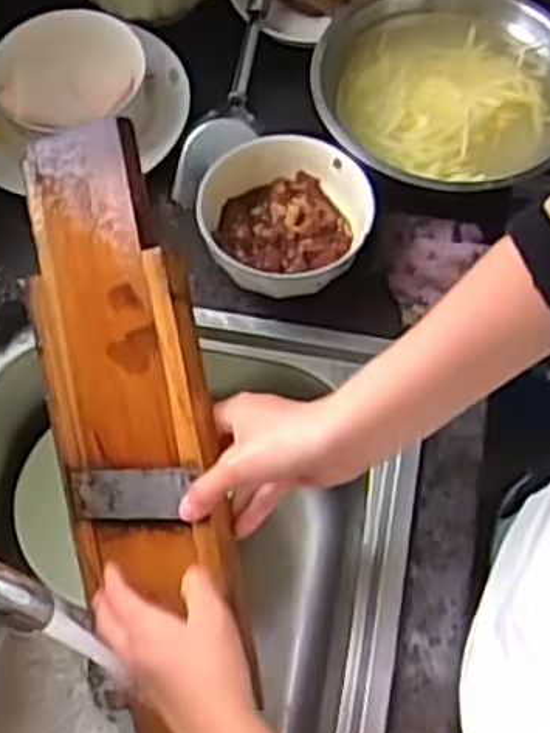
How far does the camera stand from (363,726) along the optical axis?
0.62 metres

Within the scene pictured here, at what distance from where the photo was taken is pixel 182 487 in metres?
0.57

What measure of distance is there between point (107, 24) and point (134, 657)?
1.919 feet

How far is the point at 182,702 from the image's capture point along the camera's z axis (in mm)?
464

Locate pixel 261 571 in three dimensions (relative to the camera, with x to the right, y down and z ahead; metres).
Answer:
(-0.014, 0.186, 0.802)

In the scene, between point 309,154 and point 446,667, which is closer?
point 446,667

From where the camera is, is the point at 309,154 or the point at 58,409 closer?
the point at 58,409

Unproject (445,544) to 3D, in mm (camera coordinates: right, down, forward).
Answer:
(126, 135, 679)

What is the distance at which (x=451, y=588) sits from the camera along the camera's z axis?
664 mm

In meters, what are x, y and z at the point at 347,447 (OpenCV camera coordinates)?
(0.039, 0.046, 0.503)

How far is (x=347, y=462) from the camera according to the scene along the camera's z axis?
0.51 metres

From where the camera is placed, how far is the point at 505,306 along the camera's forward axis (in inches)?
18.25

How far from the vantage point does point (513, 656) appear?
0.53m

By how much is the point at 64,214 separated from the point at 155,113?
307 mm

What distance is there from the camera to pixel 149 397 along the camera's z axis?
57.2 cm

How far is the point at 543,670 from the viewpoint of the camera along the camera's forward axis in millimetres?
499

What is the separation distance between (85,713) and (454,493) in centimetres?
40.1

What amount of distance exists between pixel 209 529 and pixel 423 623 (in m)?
0.19

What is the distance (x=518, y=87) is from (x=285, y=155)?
0.23m

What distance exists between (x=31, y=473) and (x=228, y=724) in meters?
0.41
